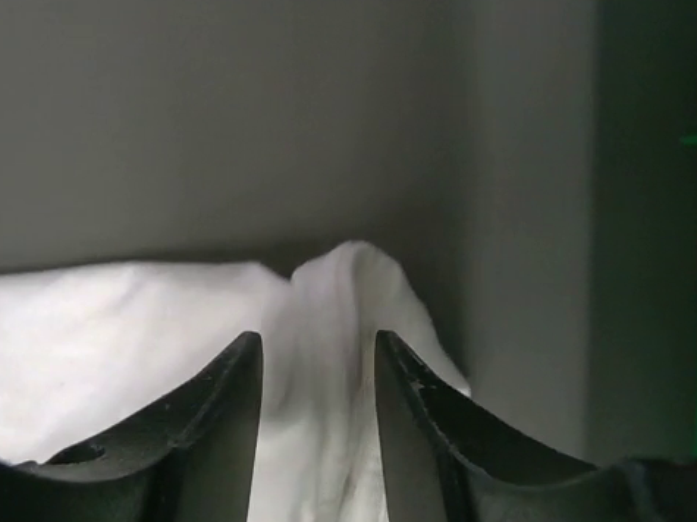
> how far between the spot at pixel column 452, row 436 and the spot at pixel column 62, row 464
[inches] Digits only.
2.0
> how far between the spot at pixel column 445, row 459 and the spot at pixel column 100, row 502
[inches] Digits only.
1.7
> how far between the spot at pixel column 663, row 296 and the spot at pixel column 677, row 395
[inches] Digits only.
1.1
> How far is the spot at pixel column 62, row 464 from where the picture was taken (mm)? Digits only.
68
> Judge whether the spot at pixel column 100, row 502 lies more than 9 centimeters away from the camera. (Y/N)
N
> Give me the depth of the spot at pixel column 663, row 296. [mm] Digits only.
153
